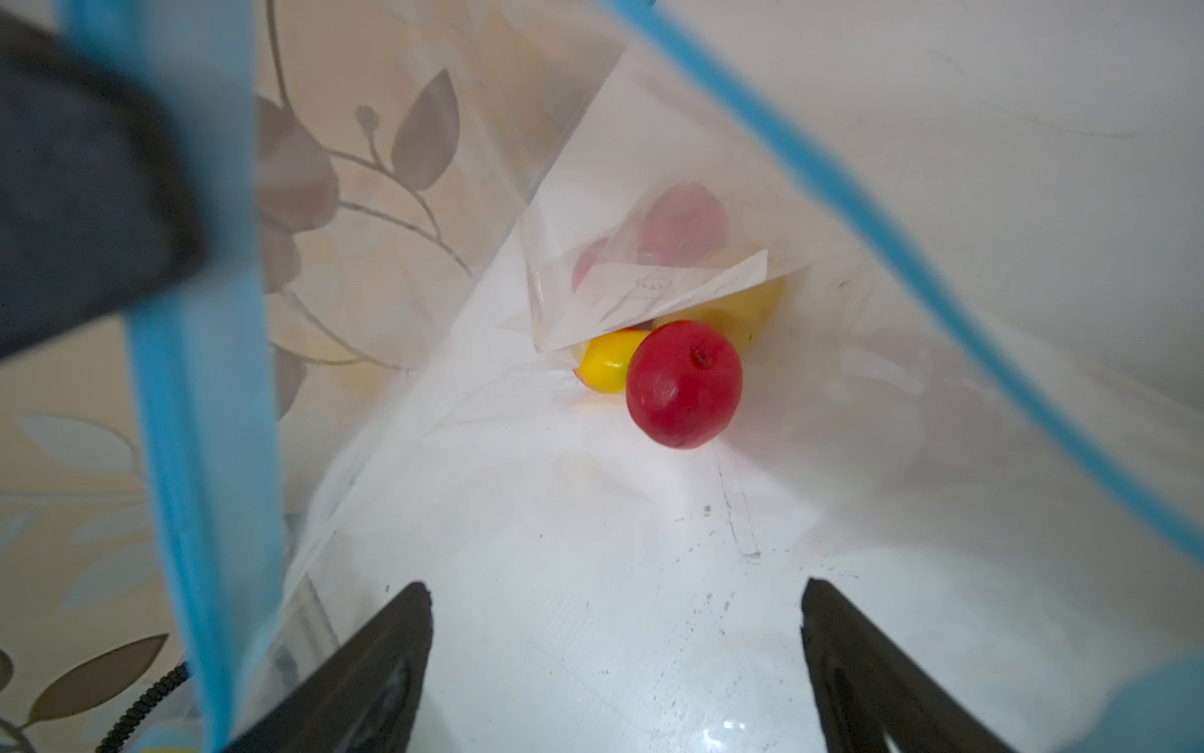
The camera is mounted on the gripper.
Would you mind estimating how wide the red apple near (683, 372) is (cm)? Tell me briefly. The width of the red apple near (683, 372) is 5.8 centimeters.
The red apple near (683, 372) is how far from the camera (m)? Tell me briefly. Looking through the camera, the red apple near (683, 372) is about 0.207 meters away.
